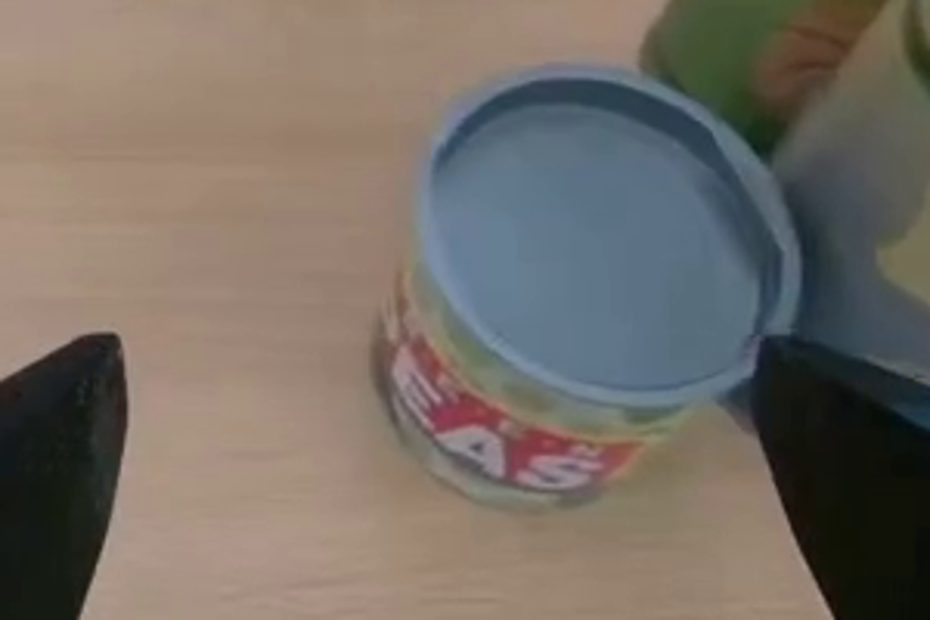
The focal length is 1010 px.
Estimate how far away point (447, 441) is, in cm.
17.9
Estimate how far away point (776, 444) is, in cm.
10.3
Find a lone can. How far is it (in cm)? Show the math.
Location: (584, 283)
Edge pixels: (448, 116), (674, 427)
Size in pixels = √((674 - 448)² + (427 - 116)²) = 384 px
Actual size ≈ 6.1 cm
Depth = focal length · actual size / size in pixels = 1010 · 6.1 / 384 = 16.0 cm
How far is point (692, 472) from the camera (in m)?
0.201
